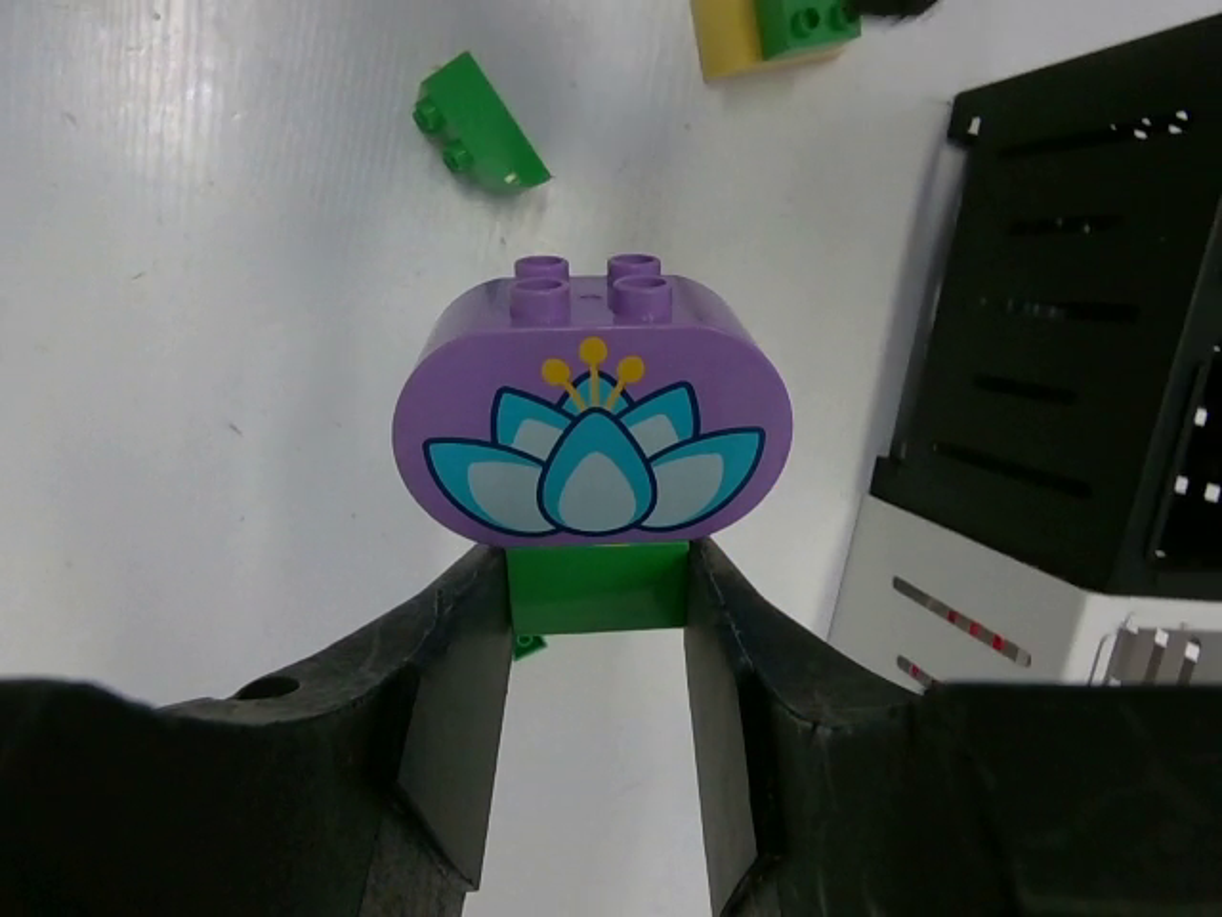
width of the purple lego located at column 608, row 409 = 6 centimeters
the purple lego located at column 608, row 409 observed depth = 12 centimeters
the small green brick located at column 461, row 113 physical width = 3 centimeters
